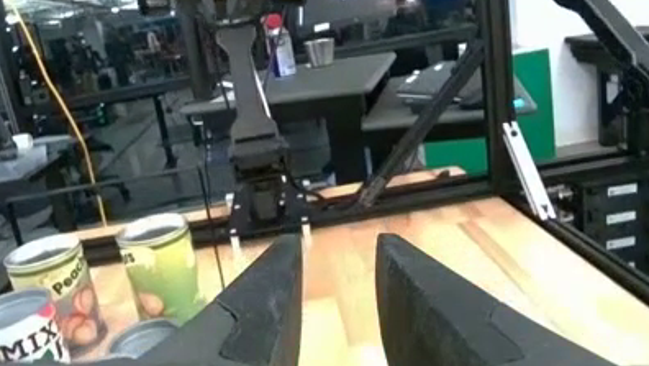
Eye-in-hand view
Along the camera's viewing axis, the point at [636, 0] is 294 cm out.
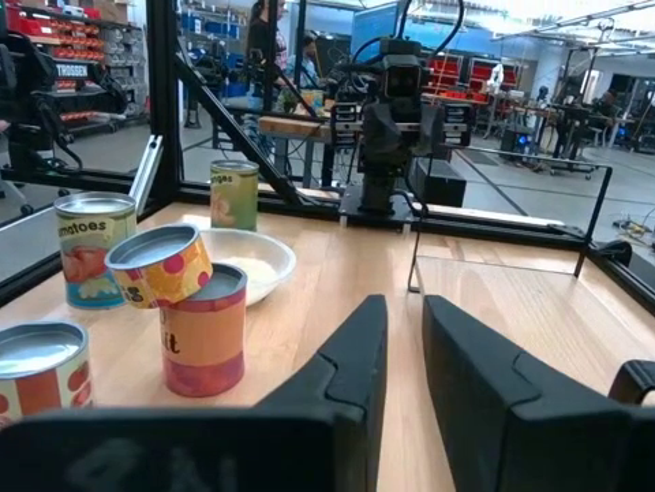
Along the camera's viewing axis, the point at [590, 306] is 54 cm out.
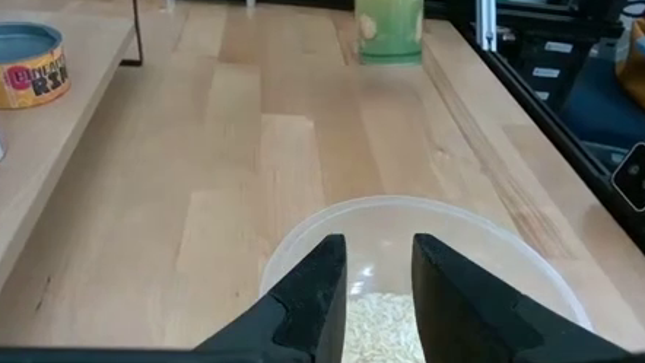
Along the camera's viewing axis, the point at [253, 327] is 6 cm out.
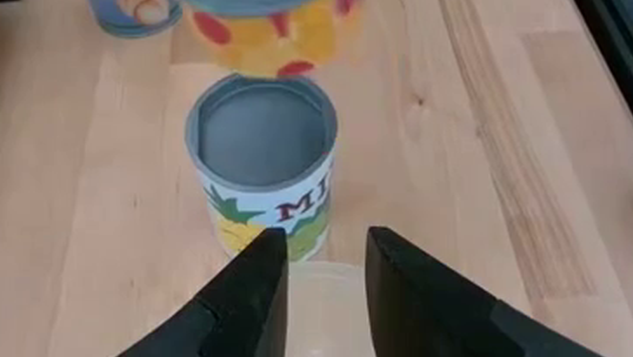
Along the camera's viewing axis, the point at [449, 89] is 36 cm out.
